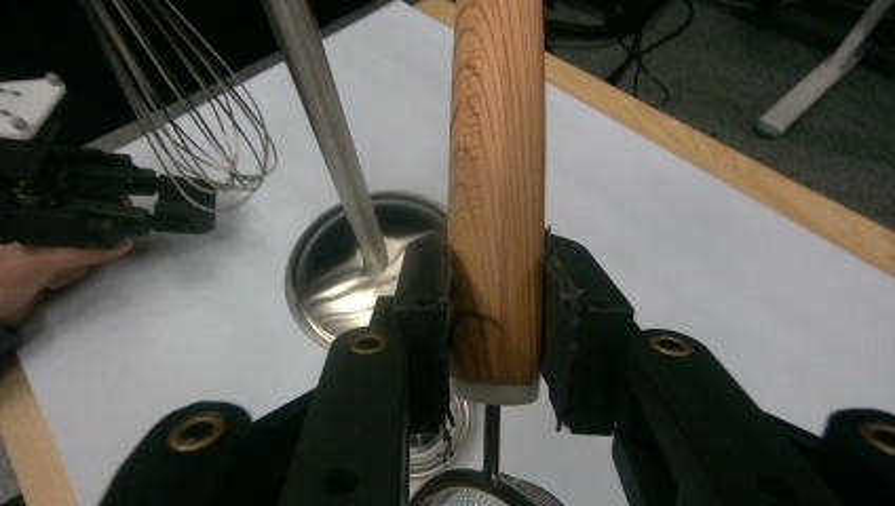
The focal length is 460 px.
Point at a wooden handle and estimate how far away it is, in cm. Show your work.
Location: (494, 195)
Edges: (448, 202), (543, 202)
Apparent size = 543 - 448 = 95 px
Real size: about 2.1 cm
Distance = focal length * real size / apparent size = 460 * 2.1 / 95 = 10.2 cm
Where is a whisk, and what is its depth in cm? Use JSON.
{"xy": [210, 142], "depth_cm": 44.3}
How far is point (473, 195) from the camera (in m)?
0.097
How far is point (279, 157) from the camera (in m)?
0.432
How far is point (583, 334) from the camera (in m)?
0.074
